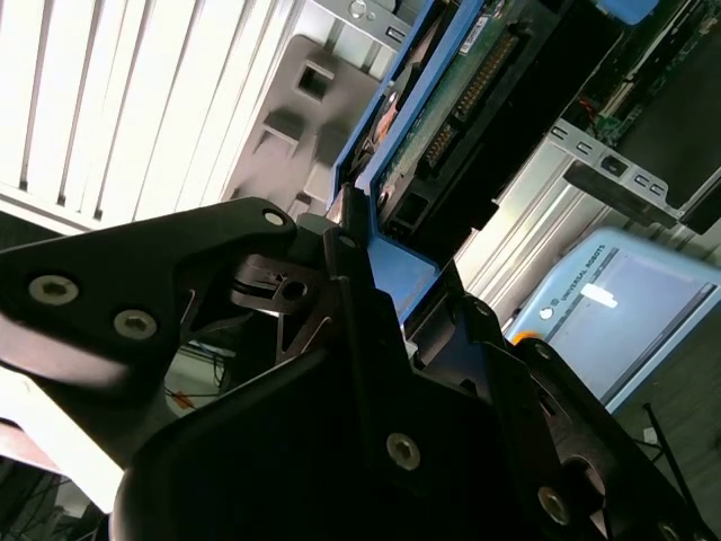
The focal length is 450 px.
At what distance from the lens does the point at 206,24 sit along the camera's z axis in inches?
16.02

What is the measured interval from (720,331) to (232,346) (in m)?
1.818

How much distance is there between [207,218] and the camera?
9.8 centimetres

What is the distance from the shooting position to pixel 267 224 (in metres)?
0.105

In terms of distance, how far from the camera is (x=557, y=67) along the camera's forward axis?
112mm

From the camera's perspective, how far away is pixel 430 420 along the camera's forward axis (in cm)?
7.7

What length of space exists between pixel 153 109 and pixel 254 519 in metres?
0.476

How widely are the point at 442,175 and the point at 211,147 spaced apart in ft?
1.294

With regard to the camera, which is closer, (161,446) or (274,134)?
(161,446)

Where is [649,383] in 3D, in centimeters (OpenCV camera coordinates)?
(121.1, 48.4, 184.0)

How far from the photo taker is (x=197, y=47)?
41.7cm

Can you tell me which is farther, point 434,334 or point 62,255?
point 434,334

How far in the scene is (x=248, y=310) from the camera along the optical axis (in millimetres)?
107

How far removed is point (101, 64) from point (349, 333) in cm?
46.6

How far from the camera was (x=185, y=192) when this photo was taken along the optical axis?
491mm

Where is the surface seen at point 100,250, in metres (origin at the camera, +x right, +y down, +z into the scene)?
(-0.045, -0.003, 0.077)

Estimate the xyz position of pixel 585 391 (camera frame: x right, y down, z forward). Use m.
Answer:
(0.058, 0.032, 0.113)

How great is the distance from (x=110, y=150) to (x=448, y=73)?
0.444 metres

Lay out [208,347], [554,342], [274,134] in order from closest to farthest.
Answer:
[274,134]
[554,342]
[208,347]

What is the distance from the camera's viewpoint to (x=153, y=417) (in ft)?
0.224

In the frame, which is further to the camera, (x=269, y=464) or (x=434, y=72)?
(x=434, y=72)

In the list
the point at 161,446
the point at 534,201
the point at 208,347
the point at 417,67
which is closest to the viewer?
the point at 161,446

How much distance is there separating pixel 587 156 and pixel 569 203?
220 millimetres
